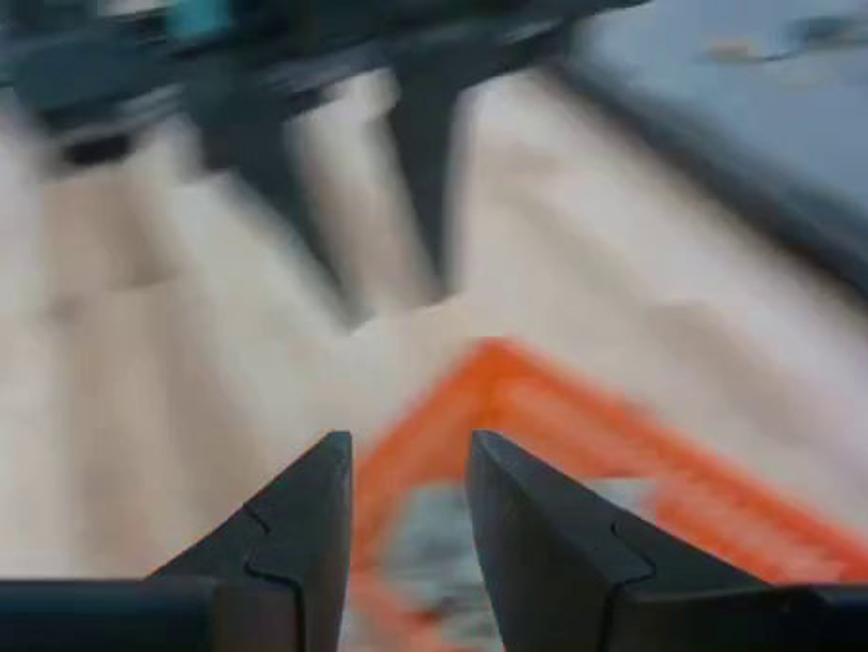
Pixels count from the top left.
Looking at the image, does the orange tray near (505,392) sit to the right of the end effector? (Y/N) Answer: Y
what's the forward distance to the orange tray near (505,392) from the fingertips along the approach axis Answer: 138 millimetres
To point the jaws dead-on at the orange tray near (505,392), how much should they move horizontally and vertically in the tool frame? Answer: right: 52 millimetres; down: 52 millimetres
